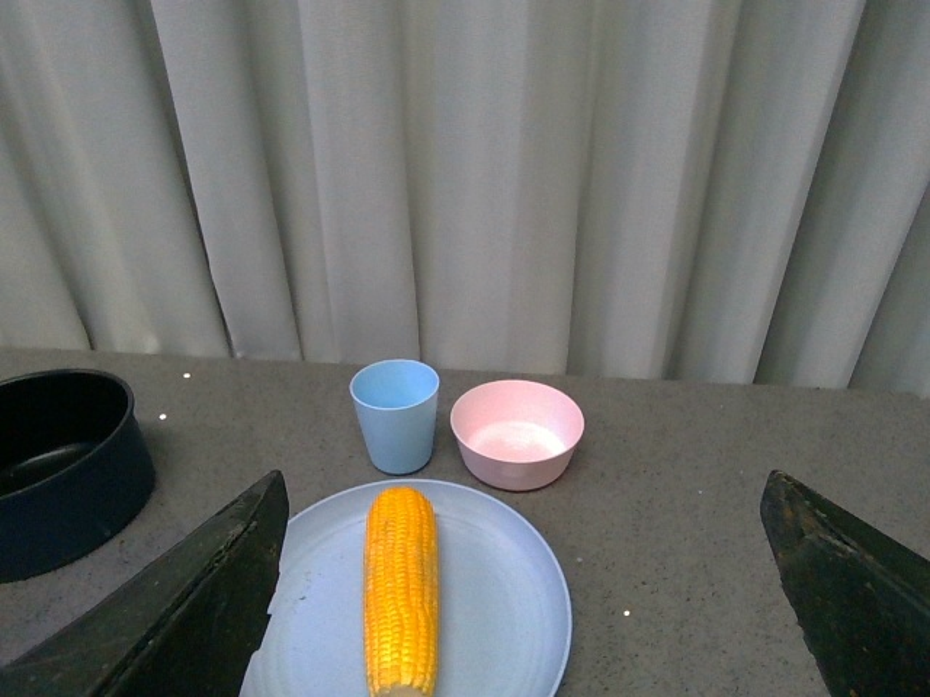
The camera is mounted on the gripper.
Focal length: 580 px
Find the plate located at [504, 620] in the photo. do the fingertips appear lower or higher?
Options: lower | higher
higher
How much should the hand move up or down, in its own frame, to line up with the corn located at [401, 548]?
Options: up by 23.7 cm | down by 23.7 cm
down by 23.7 cm
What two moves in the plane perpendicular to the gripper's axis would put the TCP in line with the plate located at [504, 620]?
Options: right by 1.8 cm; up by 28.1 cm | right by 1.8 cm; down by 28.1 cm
right by 1.8 cm; down by 28.1 cm
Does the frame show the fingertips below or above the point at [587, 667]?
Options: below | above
above
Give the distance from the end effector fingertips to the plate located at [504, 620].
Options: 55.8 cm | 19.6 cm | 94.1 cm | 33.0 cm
33.0 cm
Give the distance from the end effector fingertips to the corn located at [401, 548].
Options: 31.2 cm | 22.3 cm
31.2 cm
